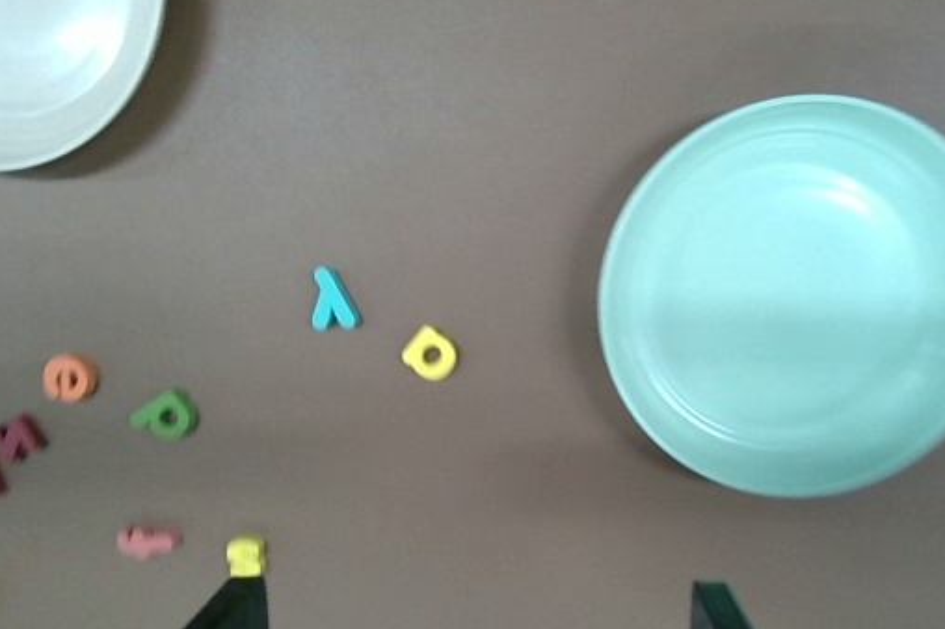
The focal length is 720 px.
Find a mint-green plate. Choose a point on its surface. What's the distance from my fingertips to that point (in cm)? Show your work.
Where the fingertips would meet: pixel (485, 598), depth: about 16.4 cm
Mint-green plate: pixel (808, 281), depth: about 37.0 cm
Forward = object depth - fingertip depth = 37.0 - 16.4 = 20.6 cm
Right of the fingertips: about 15.3 cm
Down from the fingertips: about -8.8 cm
Distance = sqrt(forward^2 + right^2 + down^2) = sqrt(20.6^2 + 15.3^2 + (-8.8)^2) = 27.1 cm
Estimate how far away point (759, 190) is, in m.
0.36
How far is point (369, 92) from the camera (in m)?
0.37
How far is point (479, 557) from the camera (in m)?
0.42
